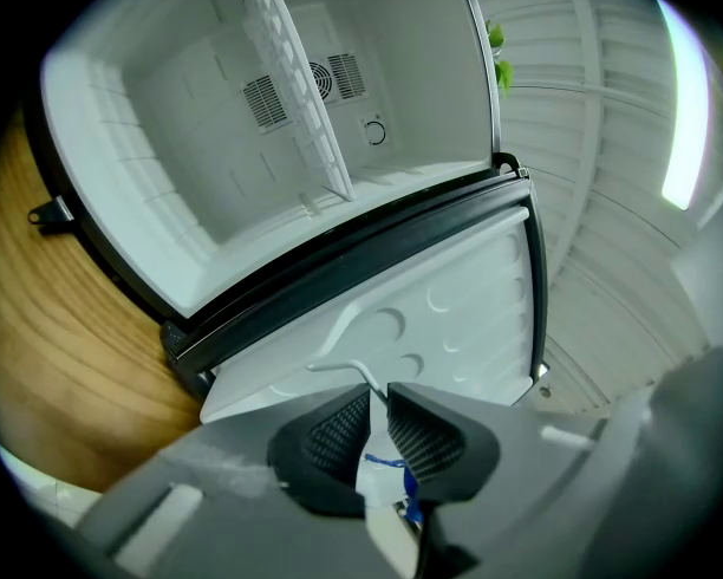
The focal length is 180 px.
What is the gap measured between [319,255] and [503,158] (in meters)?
0.268

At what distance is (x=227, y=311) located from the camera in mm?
139

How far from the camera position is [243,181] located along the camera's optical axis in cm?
25.8

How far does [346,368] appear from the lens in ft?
0.532

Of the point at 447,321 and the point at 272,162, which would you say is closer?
the point at 447,321

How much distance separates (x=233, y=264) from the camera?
17.1 cm

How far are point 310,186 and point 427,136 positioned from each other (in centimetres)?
22.5

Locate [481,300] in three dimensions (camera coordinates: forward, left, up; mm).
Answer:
(176, -135, -12)

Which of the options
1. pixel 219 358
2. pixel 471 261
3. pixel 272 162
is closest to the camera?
pixel 219 358

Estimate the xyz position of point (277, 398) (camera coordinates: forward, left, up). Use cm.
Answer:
(15.9, 8.9, -11.2)

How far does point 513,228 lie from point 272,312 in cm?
26.8

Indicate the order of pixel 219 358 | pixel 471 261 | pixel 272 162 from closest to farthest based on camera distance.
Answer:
pixel 219 358 < pixel 471 261 < pixel 272 162

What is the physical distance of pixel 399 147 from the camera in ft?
0.993

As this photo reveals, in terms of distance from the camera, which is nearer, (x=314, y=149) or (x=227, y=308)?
(x=227, y=308)

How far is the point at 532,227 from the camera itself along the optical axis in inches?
6.31

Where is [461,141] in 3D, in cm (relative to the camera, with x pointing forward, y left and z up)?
(18.6, -13.6, 21.1)

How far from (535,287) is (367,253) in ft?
0.807

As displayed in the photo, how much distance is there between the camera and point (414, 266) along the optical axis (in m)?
0.141

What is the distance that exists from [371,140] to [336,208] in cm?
24.3

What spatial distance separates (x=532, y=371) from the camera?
0.790 feet

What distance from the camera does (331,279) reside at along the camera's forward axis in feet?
0.462

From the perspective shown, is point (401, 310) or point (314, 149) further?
point (314, 149)

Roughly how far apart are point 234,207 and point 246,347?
0.272 metres
